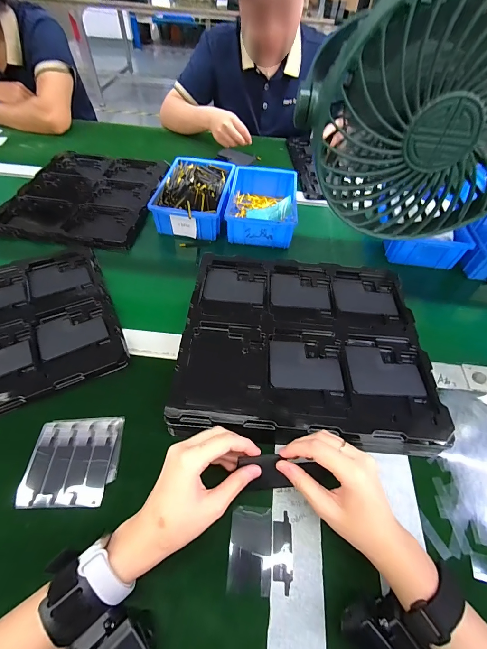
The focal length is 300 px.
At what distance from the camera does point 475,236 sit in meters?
0.537

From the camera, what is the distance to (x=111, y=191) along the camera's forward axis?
2.226 feet

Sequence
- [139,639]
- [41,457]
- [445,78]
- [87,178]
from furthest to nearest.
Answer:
[87,178] > [41,457] > [139,639] > [445,78]

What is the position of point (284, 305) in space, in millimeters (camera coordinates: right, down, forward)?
(61, -29, 443)

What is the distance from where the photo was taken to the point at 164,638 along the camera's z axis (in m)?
0.256

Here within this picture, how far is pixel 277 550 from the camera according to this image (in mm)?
304

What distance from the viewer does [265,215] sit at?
2.043 ft

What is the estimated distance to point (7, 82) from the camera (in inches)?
33.10

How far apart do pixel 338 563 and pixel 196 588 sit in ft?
0.460

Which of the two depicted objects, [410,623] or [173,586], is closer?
[410,623]

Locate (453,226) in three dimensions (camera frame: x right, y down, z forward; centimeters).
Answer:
(11.7, -5.5, 16.7)

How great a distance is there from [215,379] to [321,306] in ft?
0.639

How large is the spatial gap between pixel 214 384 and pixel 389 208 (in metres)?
0.267

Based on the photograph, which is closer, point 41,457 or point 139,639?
point 139,639

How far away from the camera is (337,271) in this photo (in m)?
0.488

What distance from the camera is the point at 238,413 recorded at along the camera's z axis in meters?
0.336

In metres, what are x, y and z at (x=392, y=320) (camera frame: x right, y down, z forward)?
(0.214, -0.005, 0.431)

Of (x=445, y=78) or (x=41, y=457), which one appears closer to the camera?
(x=445, y=78)

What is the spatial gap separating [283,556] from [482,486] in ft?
0.817

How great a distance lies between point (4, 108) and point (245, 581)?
118.7 centimetres

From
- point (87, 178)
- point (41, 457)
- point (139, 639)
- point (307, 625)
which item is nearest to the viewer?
point (139, 639)

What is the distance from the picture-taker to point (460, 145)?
136 millimetres

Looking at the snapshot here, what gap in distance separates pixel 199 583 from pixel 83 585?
0.344 ft
